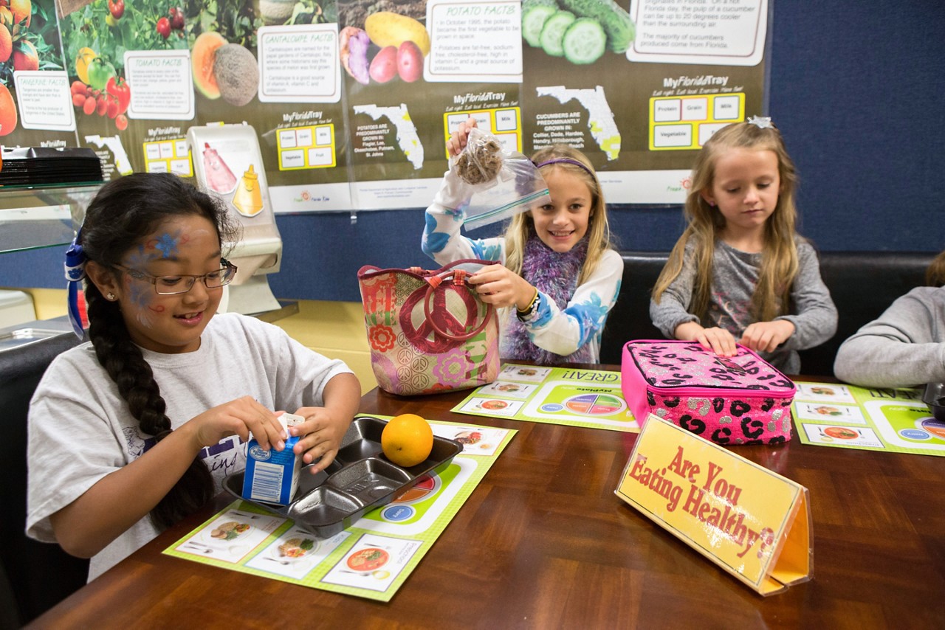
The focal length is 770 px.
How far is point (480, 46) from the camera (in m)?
2.211
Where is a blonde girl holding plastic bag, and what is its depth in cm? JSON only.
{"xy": [539, 260], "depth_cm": 164.3}
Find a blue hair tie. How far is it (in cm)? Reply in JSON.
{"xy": [74, 282], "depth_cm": 101.4}
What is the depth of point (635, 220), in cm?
214.7
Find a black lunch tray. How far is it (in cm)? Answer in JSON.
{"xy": [351, 480], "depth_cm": 96.4}
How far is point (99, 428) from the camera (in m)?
0.934
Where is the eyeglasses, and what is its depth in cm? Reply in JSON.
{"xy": [185, 279], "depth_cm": 99.4}
